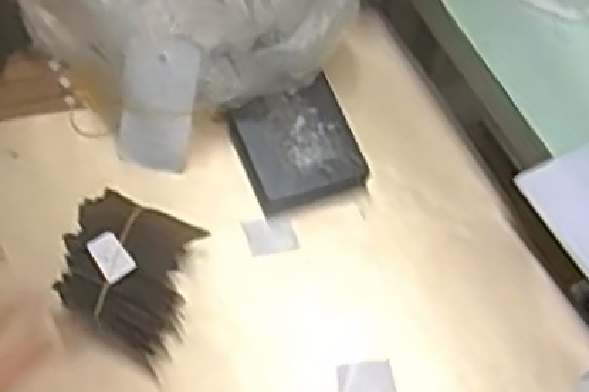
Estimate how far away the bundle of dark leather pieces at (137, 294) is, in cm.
65.6
